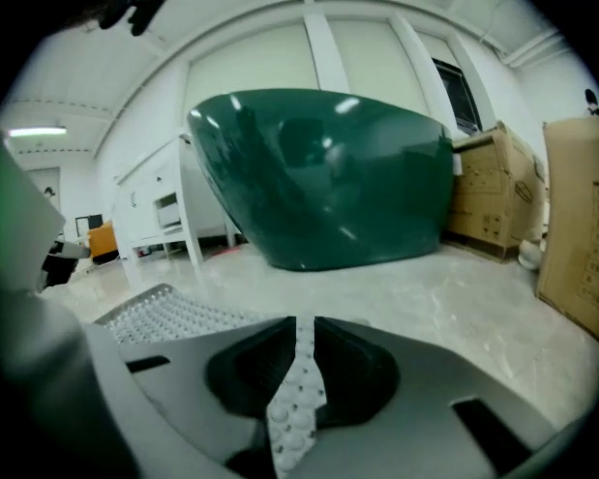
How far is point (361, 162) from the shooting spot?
37.4 centimetres

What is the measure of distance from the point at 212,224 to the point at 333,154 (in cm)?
93.8

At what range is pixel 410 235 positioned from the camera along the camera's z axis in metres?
0.460

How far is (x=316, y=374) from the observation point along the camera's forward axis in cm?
16.4

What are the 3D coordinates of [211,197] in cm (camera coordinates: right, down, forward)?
(-64.2, -30.6, 96.2)

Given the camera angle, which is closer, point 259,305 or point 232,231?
point 259,305

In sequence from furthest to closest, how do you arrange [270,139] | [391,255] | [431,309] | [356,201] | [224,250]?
[224,250]
[391,255]
[356,201]
[270,139]
[431,309]

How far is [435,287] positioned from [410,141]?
0.450 metres

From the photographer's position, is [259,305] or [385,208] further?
[385,208]

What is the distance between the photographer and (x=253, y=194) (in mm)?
442

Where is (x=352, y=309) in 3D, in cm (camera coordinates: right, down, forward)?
(12.0, 15.7, 29.9)

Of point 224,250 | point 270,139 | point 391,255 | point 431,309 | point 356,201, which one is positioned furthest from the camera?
point 224,250

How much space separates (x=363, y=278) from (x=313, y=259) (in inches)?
6.90

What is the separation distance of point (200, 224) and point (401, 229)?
1058mm

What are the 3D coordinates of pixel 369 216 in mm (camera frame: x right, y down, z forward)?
(221, -75, 436)

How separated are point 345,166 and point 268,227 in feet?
1.019

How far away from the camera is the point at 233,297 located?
1.292 feet

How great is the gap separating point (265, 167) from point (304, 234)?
233 millimetres

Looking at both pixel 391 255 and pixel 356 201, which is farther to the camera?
pixel 391 255

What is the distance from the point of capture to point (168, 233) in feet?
2.501

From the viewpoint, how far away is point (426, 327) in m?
0.197

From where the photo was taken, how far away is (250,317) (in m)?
0.298

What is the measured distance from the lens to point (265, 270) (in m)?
0.584
